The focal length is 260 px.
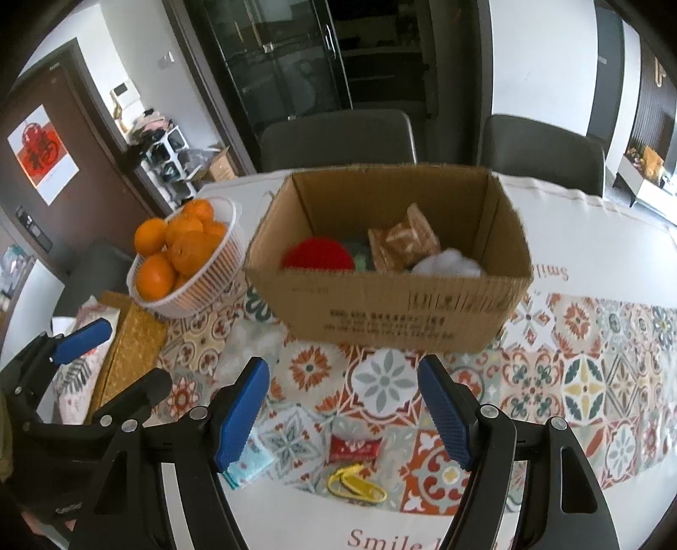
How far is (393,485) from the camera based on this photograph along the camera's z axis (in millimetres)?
215

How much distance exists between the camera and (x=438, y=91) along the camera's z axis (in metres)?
1.05

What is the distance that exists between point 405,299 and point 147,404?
0.18 metres

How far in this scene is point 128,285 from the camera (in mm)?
370

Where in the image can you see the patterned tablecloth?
(584, 381)

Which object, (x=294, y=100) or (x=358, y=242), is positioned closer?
(x=358, y=242)

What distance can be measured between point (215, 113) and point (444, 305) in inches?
67.02

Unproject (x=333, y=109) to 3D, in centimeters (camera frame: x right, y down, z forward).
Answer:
(-5.2, -101.3, 119.6)

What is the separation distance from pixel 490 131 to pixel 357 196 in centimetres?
41.3

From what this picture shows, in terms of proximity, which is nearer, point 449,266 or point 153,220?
point 449,266

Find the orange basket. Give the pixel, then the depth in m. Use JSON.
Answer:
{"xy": [186, 275], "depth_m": 0.331}

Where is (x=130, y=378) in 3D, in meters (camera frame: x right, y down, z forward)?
(-0.338, 0.139, 0.296)

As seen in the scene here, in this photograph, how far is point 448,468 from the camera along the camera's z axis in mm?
212

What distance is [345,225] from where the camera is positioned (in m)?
0.33

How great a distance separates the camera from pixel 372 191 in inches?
11.02

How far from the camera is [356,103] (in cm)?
250.3

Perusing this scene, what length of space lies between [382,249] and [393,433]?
0.705ft

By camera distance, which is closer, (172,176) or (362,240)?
(362,240)

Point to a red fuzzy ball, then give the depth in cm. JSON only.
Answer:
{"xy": [317, 256], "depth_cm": 26.4}

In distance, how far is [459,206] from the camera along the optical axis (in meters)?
0.27
